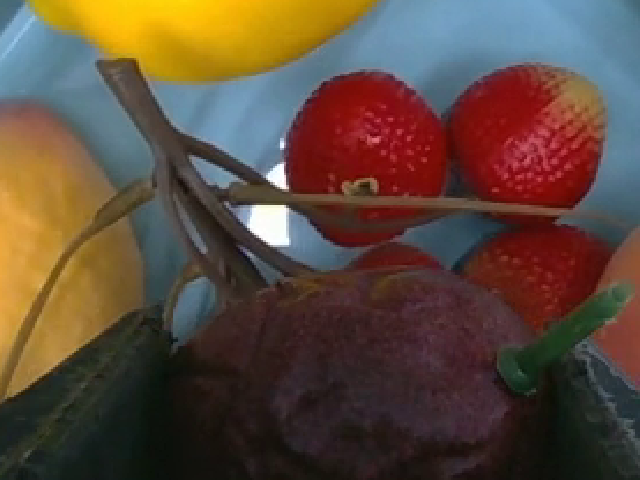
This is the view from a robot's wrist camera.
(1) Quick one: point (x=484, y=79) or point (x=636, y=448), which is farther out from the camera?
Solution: Point (x=484, y=79) is the farther one.
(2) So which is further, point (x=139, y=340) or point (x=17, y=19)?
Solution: Point (x=17, y=19) sits farther back.
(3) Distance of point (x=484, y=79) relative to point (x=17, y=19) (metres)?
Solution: Somewhere around 0.116 m.
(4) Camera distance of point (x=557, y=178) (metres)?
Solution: 0.222 m from the camera.
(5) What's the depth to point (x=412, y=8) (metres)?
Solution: Point (x=412, y=8) sits about 0.242 m away.
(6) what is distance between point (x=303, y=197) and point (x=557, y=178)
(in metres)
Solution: It's about 0.060 m.
